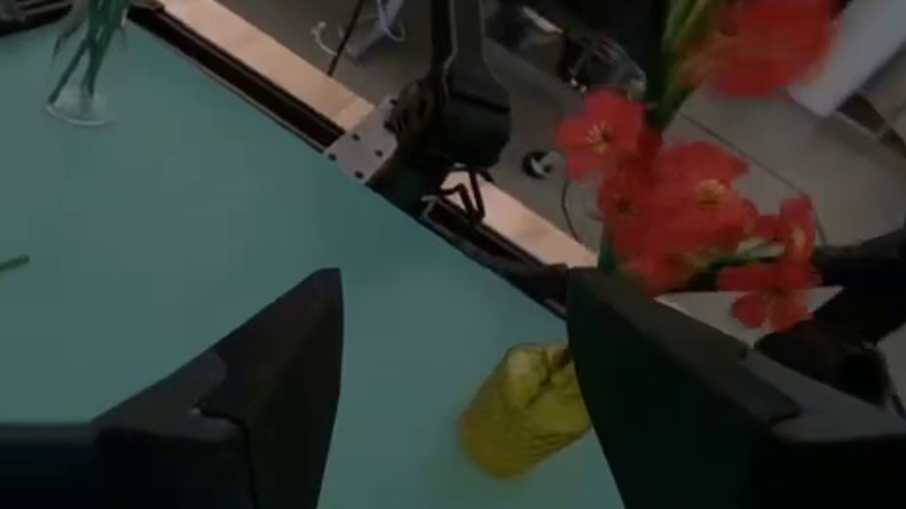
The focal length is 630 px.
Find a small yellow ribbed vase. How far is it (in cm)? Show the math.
Pixel: (525, 419)
Edge pixels: (495, 367), (550, 454)
Apparent size = √((550 - 495)² + (454 - 367)²) = 103 px
Actual size ≈ 6.6 cm
Depth = focal length · actual size / apparent size = 630 · 6.6 / 103 = 40.4 cm
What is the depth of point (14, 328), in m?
0.36
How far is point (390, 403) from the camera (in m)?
0.45
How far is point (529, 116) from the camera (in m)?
3.08
